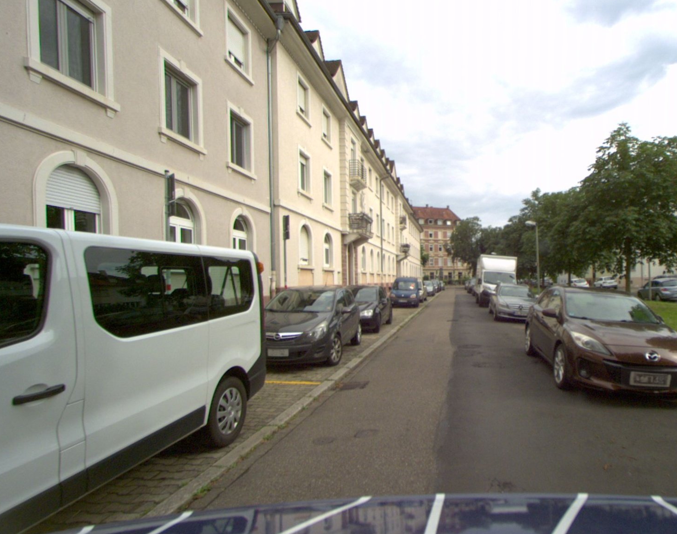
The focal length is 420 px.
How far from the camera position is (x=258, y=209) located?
47.9 feet

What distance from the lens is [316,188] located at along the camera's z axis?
19.5 metres

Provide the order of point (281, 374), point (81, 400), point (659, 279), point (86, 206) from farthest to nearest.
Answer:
1. point (659, 279)
2. point (86, 206)
3. point (281, 374)
4. point (81, 400)

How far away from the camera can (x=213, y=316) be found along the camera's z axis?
451 centimetres

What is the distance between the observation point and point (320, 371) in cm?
822

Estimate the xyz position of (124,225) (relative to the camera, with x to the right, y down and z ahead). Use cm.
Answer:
(-390, -77, 948)

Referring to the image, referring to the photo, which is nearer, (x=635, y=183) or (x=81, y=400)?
(x=81, y=400)

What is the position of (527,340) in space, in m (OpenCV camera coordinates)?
(3.76, 1.46, 7.67)

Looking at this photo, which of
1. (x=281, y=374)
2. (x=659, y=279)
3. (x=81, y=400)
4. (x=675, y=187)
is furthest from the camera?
(x=659, y=279)

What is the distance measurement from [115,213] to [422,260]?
2768 inches

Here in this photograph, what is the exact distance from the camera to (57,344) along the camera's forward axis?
284cm

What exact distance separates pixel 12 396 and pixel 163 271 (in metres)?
1.35

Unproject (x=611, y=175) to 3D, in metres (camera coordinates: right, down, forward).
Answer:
(10.63, -3.64, 14.57)

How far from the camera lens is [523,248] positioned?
32794 millimetres

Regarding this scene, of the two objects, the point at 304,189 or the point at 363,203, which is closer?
the point at 304,189

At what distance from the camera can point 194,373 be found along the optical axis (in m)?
3.95

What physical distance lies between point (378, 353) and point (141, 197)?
5991 mm

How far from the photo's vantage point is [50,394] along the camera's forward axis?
277 centimetres

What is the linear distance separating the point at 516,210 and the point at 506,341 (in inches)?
1171

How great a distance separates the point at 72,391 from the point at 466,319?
39.8ft

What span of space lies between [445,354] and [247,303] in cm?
540

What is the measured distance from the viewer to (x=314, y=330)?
7.81 metres
